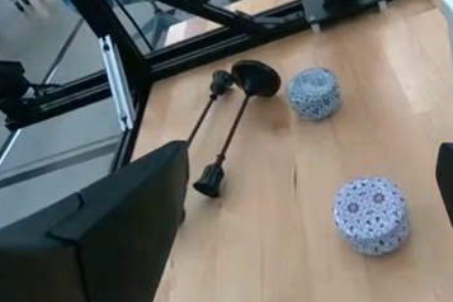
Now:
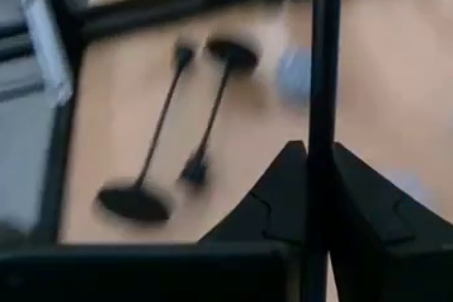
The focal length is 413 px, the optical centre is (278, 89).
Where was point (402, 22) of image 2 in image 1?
[427, 36]
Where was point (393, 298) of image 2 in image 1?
on the gripper
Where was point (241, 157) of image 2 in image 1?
[255, 170]
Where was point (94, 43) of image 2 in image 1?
[159, 82]
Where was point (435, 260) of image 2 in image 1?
on the gripper
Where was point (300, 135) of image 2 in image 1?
[309, 148]
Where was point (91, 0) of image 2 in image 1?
[162, 47]
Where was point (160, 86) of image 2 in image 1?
[201, 113]
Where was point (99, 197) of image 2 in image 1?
hidden
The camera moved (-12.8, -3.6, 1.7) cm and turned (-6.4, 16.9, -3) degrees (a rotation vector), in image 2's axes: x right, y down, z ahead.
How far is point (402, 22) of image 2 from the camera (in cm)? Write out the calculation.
In image 1: (427, 36)
Lens distortion: small
With the camera's turn undone = (427, 36) rotated by (6.4, -16.9, 3) degrees = (304, -3)
Shift in x = 304 - 402 = -98 px
Pixels from centre = 304 - 278 = 26 px
Depth = (focal length × move right - pixels from centre × move ahead) / shift = (413 × (-12.8) - 26 × 1.7) / (-98) = (-5286.4 - 44.2) / (-98) = -5330.6 / (-98) = 54.4 cm
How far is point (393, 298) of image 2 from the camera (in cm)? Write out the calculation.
In image 1: it moves with the camera, so can't triangulate
Depth by eye ≈ 5.6 cm
